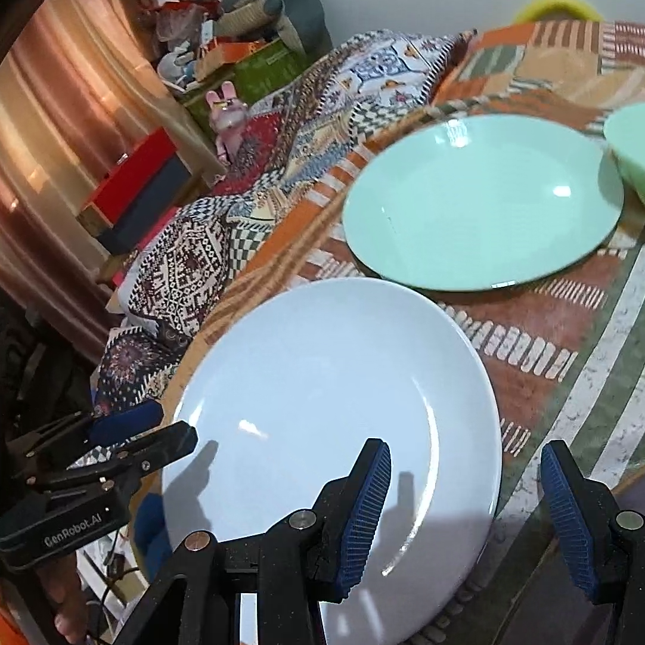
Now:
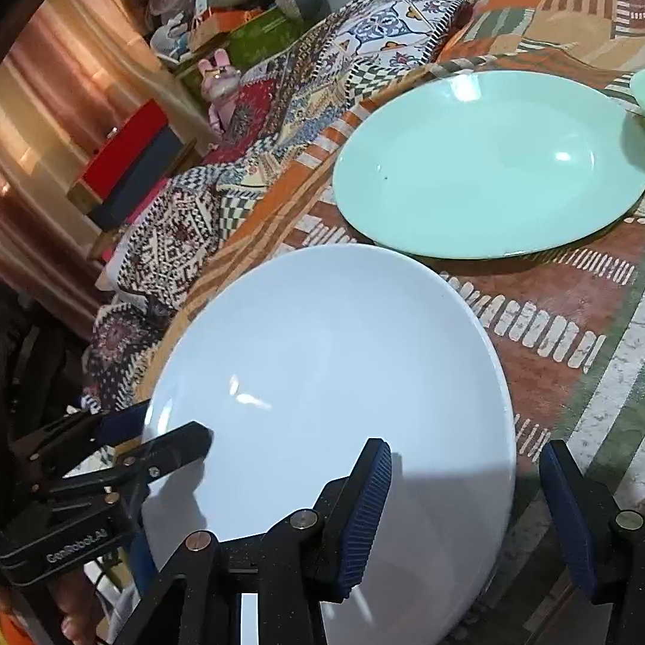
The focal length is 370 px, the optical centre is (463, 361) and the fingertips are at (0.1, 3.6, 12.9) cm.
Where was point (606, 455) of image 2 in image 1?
[579, 448]
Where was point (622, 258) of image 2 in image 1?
[593, 286]
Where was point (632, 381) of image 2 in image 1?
[601, 387]
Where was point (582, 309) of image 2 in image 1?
[558, 330]
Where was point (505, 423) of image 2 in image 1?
[492, 426]
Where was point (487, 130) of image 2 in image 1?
[480, 171]
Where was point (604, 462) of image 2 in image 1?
[577, 455]
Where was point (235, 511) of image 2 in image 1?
[235, 513]
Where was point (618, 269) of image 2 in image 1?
[590, 296]
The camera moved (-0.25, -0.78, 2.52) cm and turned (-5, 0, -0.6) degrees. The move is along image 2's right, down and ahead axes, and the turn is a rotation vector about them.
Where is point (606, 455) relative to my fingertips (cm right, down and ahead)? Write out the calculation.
Same point in image 1: (579, 448)
Lens distortion: large, but it has little effect on this depth
With the camera's turn undone = (579, 448) rotated by (5, 0, 0.6) degrees = (576, 416)
Parallax in y = 416 - 455 = -39 px
Pixels from centre = 416 - 361 = 55 px
Depth = (focal length * move down - pixels from centre * move ahead) / parallax = (370 * (-0.78) - 55 * 2.52) / (-39) = (-288.6 - 138.6) / (-39) = -427.2 / (-39) = 11.0 cm
Right of the camera: about 4.6 cm
Down from the camera: about 3.0 cm
Offset = (right, down, depth) - fingertips = (4.6, 3.0, 11.0) - (0.1, 3.6, 12.9) = (4.5, -0.6, -1.9) cm
Between the fingers? maybe
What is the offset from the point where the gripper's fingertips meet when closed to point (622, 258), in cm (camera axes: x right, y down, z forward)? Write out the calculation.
Same point in image 1: (593, 286)
Lens distortion: too large to triangulate
Estimated depth: about 14.0 cm
Right of the camera: about 6.6 cm
Down from the camera: about -4.3 cm
Offset = (right, down, depth) - fingertips = (6.6, -4.3, 14.0) - (0.1, 3.6, 12.9) = (6.5, -7.9, 1.1) cm
Between the fingers? no
